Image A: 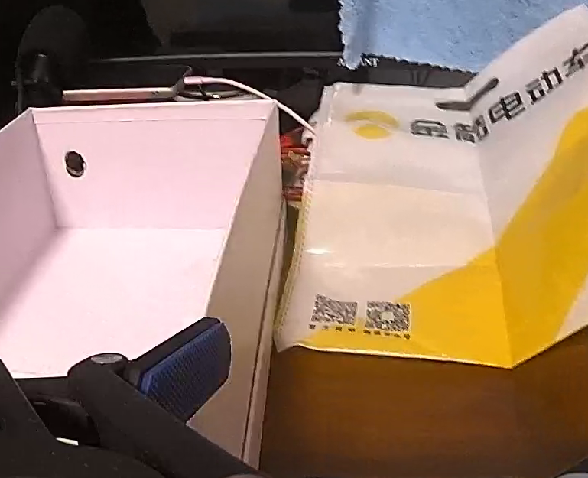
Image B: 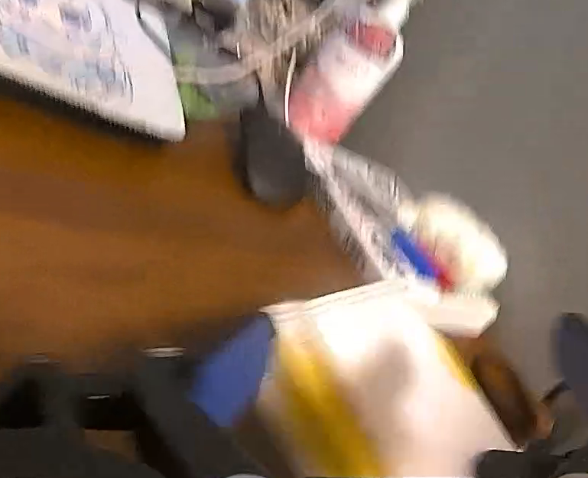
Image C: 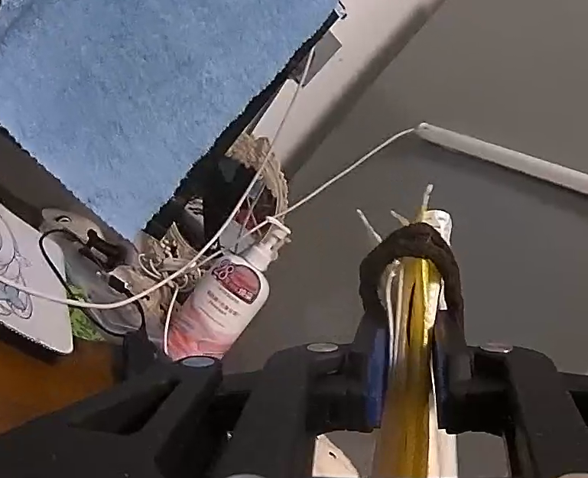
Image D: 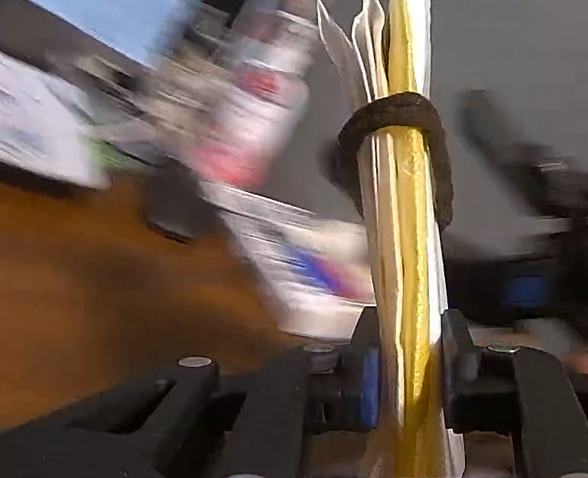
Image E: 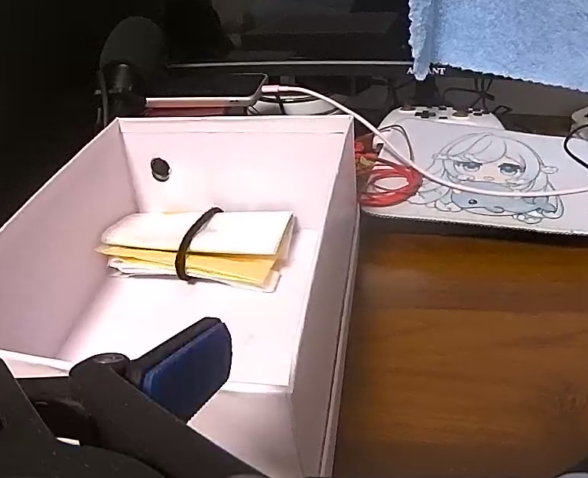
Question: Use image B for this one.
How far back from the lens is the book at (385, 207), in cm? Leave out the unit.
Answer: 45.4

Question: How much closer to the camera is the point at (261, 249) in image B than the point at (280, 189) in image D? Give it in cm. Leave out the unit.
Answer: 30.7

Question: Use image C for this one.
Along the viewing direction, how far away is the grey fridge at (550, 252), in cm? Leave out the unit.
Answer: 50.7

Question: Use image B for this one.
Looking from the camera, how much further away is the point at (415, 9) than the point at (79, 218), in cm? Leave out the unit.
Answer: 31.2

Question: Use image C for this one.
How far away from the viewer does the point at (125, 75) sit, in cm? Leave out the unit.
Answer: 54.1

